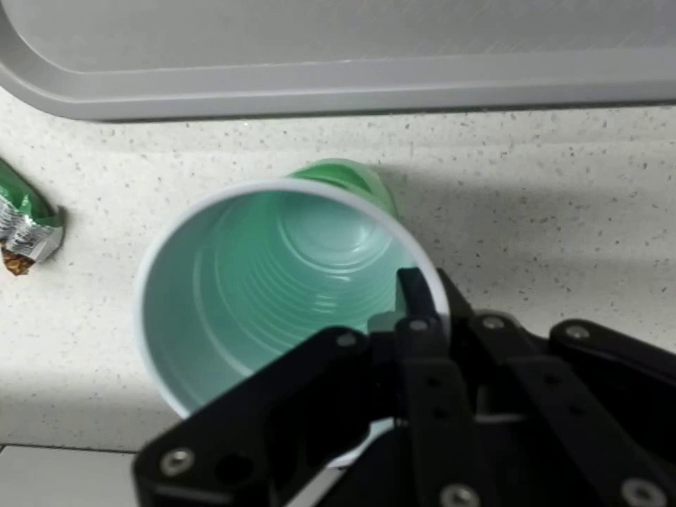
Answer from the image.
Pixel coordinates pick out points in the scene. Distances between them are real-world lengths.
I'd like to know the distance between the point at (x=351, y=39) and the point at (x=67, y=286).
23.7 cm
is the point at (x=238, y=170) more distant from the lens than the point at (x=351, y=39)
Answer yes or no.
yes
Who is nearer to the camera, the point at (x=67, y=286) or the point at (x=221, y=55)?
the point at (x=221, y=55)
Tell me the distance from the camera to the point at (x=440, y=100).
24.1 cm
distance the point at (x=440, y=100) and the point at (x=221, y=55)
10.9 cm
